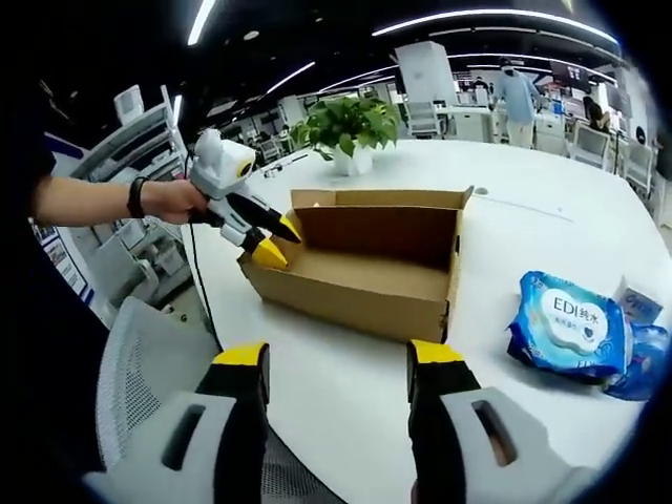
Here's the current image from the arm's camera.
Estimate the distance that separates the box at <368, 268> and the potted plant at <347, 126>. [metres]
Best guess: 0.502 m.
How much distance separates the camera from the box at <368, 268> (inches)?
Maybe 13.7 in.
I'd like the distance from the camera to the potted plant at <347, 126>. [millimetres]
I'd estimate 627 mm.
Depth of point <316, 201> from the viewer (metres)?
Depth: 0.472 m.
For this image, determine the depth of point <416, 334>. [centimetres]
Roughly 20.4 cm.
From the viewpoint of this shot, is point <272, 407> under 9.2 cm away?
no
